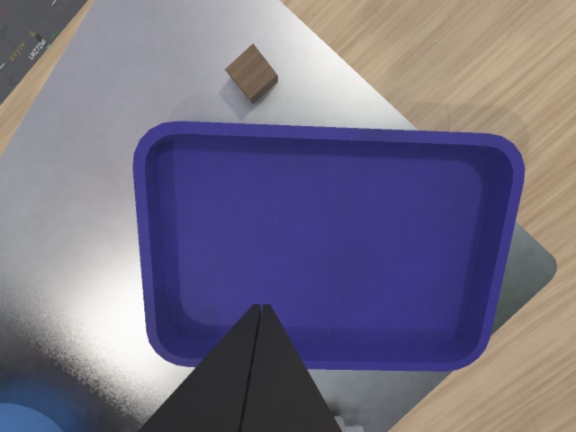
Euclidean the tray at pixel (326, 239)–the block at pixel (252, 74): 12.6cm
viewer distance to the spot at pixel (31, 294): 24.4cm
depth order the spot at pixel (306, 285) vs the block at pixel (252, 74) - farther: the spot at pixel (306, 285)
